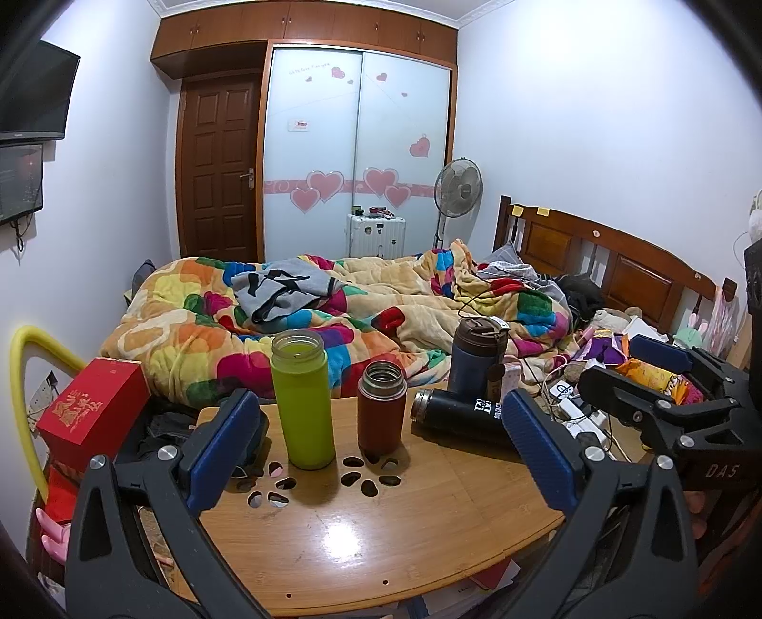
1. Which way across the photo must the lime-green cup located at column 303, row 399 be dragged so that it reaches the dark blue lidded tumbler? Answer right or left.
right
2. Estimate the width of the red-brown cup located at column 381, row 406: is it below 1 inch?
No
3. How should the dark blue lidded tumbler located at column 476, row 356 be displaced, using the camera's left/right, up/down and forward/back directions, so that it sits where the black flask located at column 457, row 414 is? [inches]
left 1 / down 3 / back 1
